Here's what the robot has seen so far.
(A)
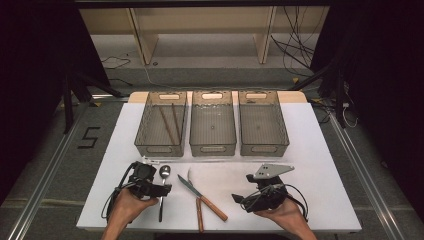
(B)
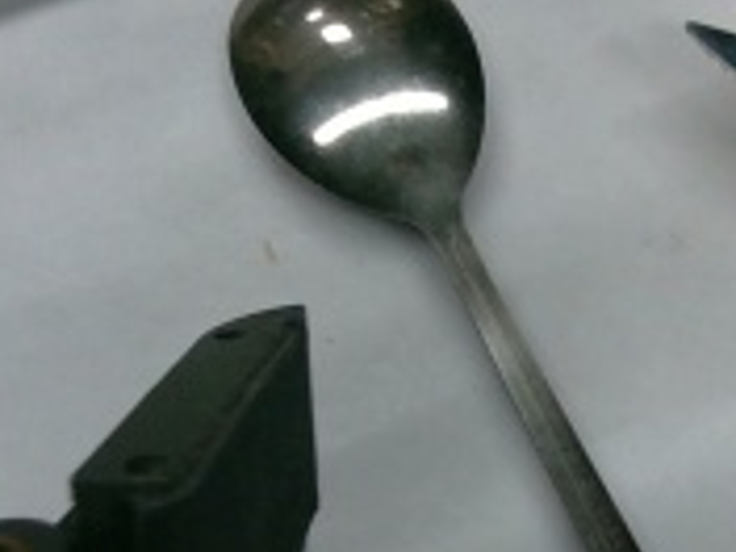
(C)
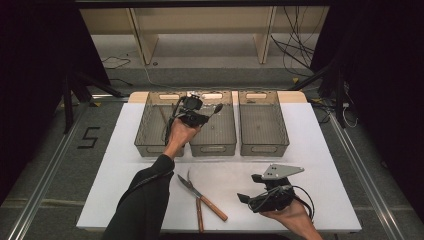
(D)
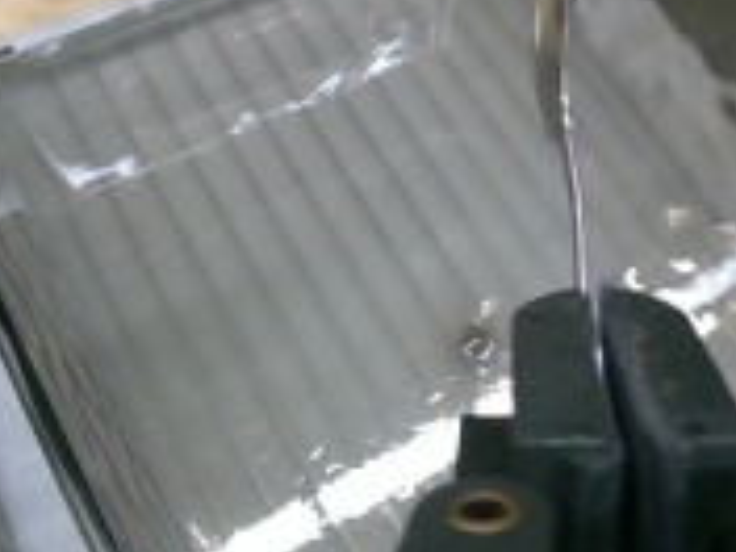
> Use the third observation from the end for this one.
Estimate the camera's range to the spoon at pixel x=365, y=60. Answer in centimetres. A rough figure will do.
~14 cm
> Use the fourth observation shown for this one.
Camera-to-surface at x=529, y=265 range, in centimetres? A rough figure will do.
~22 cm
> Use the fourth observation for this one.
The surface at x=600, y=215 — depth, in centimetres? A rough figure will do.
~22 cm
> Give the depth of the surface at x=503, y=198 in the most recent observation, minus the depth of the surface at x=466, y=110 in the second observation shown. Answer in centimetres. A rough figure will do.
8 cm
